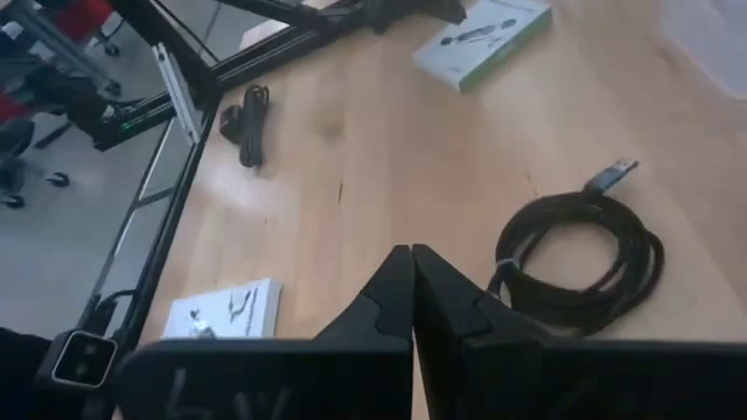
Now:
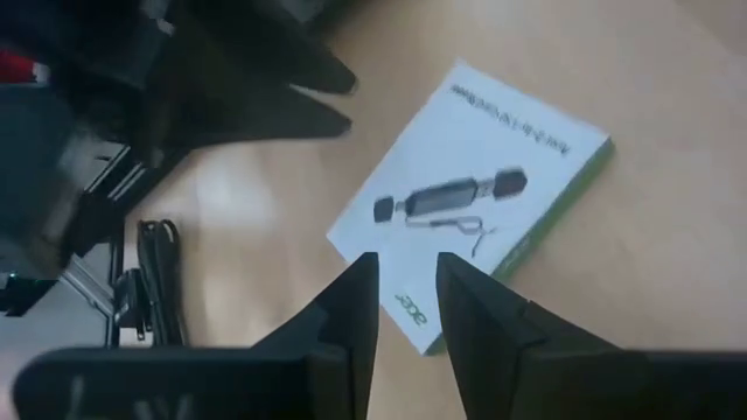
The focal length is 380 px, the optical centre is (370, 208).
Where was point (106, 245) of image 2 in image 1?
[206, 108]
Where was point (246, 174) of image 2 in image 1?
[333, 75]
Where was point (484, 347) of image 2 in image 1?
on the gripper
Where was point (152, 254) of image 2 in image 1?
[255, 105]
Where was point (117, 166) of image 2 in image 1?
[236, 62]
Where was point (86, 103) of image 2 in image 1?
out of view
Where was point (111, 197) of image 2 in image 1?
[223, 80]
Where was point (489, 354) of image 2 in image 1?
on the gripper
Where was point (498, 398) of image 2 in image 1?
on the gripper
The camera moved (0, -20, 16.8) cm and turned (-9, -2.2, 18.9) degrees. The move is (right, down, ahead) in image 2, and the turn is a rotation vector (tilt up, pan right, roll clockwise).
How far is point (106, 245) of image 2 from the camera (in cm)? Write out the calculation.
In image 1: (206, 108)
Lens distortion: small
Corrected for the turn = (206, 108) rotated by (9, 2.2, -18.9) degrees = (182, 104)
Disparity in y = 104 − 245 = -141 px
Pixels from centre = 104 − 208 = -104 px
Depth = (focal length × move down − pixels from centre × move ahead) ÷ disparity = (380 × (-20) − (-104) × 16.8) ÷ (-141) = (-7600 − (-1747.2)) ÷ (-141) = -5852.8 ÷ (-141) = 41.5 cm
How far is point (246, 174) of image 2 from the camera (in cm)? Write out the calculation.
In image 1: (333, 75)
Lens distortion: small
Corrected for the turn = (333, 75) rotated by (9, 2.2, -18.9) degrees = (292, 24)
Disparity in y = 24 − 174 = -150 px
Pixels from centre = 24 − 208 = -184 px
Depth = (focal length × move down − pixels from centre × move ahead) ÷ disparity = (380 × (-20) − (-184) × 16.8) ÷ (-150) = (-7600 − (-3091.2)) ÷ (-150) = -4508.8 ÷ (-150) = 30.1 cm
